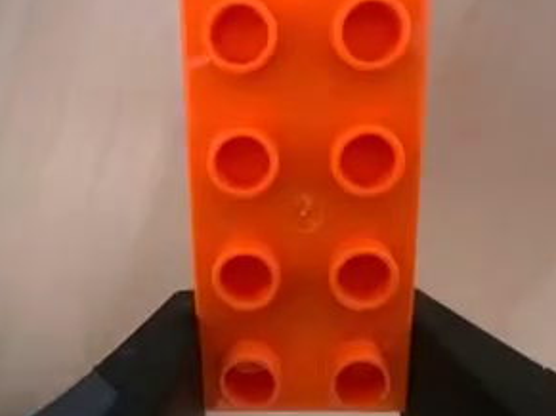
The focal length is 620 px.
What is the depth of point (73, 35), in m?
0.145
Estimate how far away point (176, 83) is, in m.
0.144
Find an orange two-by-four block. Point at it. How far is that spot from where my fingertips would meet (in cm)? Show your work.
Where the fingertips would meet: at (299, 330), depth ≈ 11.0 cm
Orange two-by-four block: at (302, 41), depth ≈ 7.3 cm
Forward = object depth - fingertip depth = 7.3 - 11.0 = -3.7 cm
Right of the fingertips ≈ -0.3 cm
Down from the fingertips ≈ -4.0 cm
Distance = √(forward² + right² + down²) = √((-3.7)² + (-0.3)² + (-4.0)²) = 5.5 cm
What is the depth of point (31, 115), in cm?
15.4
